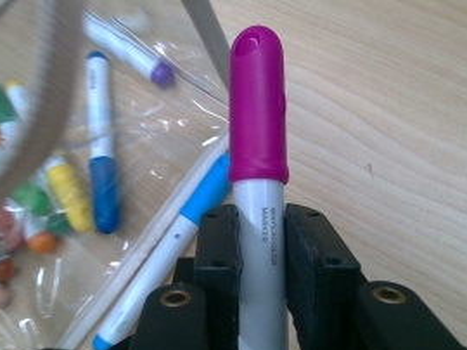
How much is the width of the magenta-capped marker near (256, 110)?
0.7 in
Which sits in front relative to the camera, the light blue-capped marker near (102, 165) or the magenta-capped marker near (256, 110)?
The magenta-capped marker
